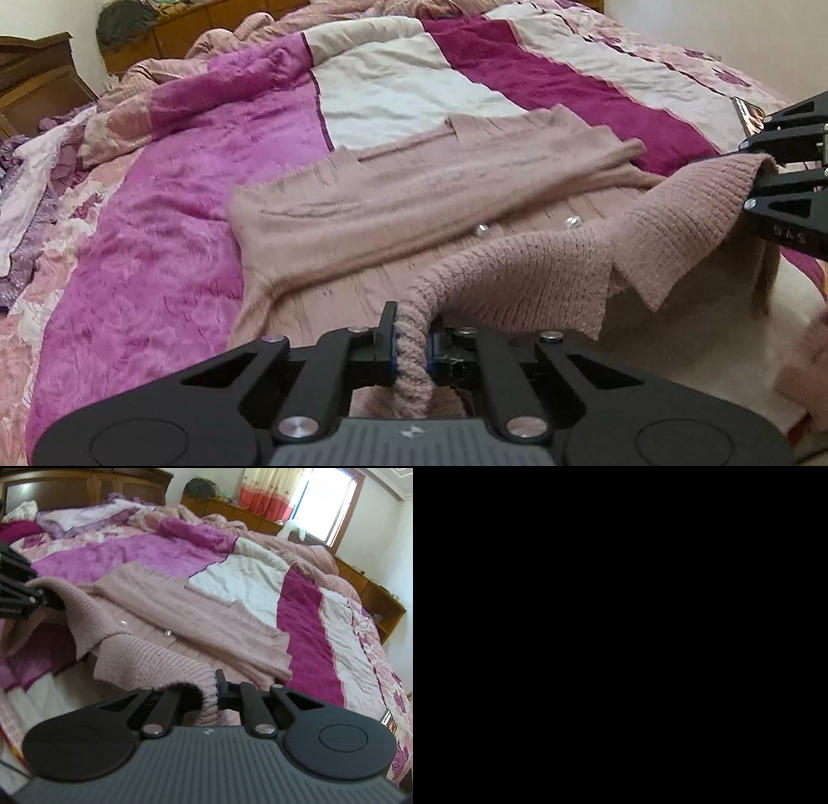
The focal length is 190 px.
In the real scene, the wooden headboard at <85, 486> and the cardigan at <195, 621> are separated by 136.2cm, point to point.
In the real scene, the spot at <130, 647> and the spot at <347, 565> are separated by 267.5cm, point to point.
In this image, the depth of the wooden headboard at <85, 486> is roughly 83.7cm.
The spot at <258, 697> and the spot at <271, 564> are 83.2cm apart.
